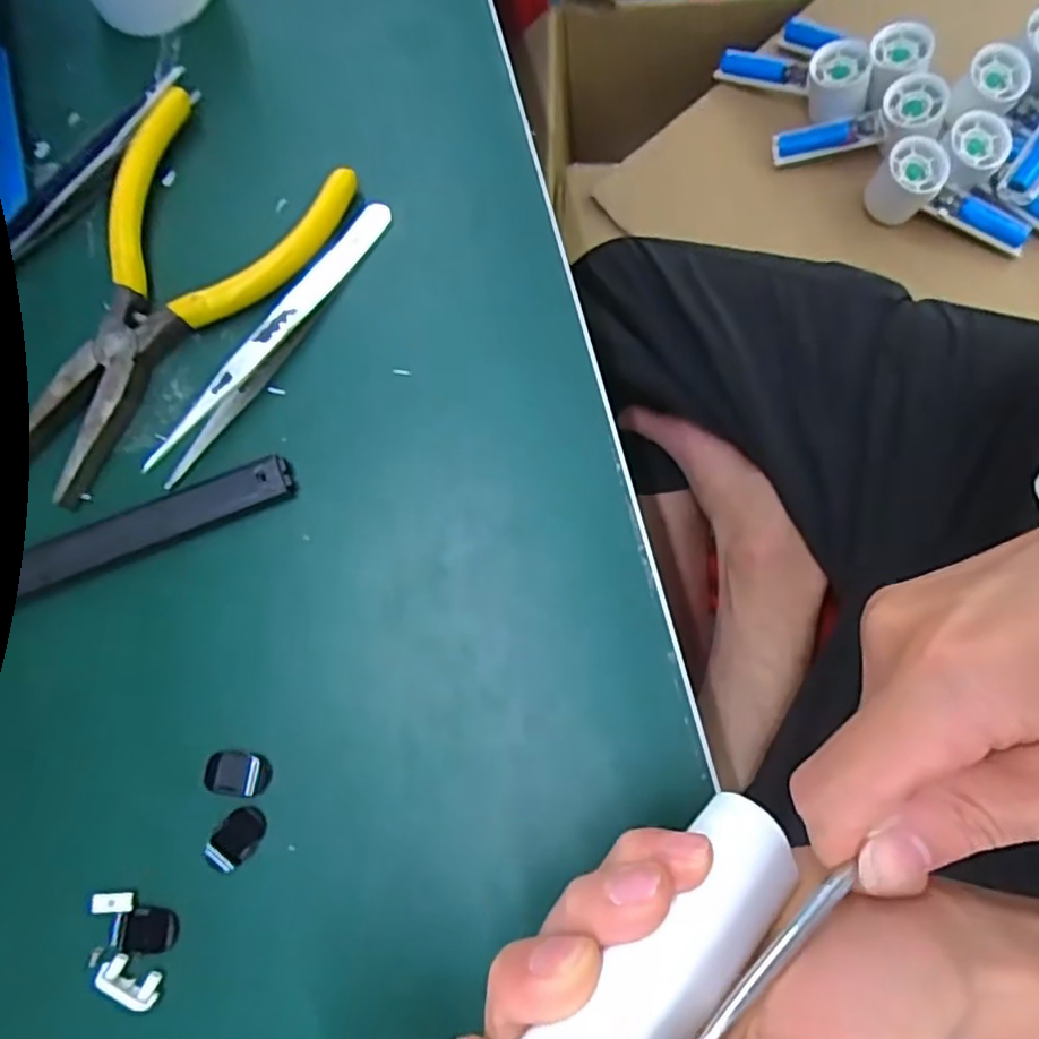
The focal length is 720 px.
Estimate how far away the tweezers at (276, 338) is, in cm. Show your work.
Edges: (391, 212), (164, 485)
Real size across the line of sight ≈ 12.4 cm
Size in pixels = √((391 − 164)² + (485 − 212)²) = 355 px
Distance from the camera = focal length × real size ÷ size in pixels = 720 × 12.4 ÷ 355 = 25.1 cm
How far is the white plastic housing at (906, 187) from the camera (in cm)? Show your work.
Edges: (938, 141), (874, 222)
Real size across the line of sight ≈ 10.2 cm
Size in pixels = √((938 − 874)² + (222 − 141)²) = 103 px
Distance from the camera = focal length × real size ÷ size in pixels = 720 × 10.2 ÷ 103 = 71.3 cm
